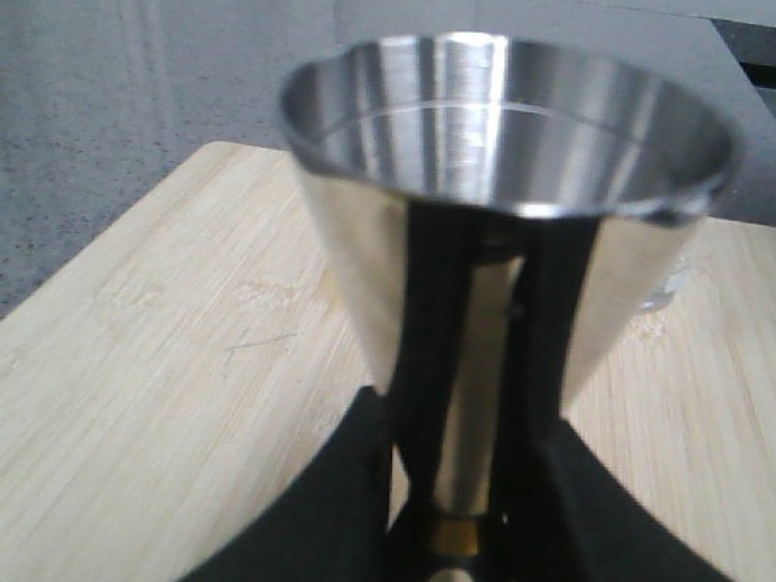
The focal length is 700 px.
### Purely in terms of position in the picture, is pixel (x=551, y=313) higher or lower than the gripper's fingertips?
In the picture, pixel (x=551, y=313) appears higher than the gripper's fingertips.

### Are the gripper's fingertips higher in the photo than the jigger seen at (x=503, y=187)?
No.

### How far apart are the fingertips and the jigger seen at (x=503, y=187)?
The fingertips are 0.049 m from the jigger seen at (x=503, y=187).

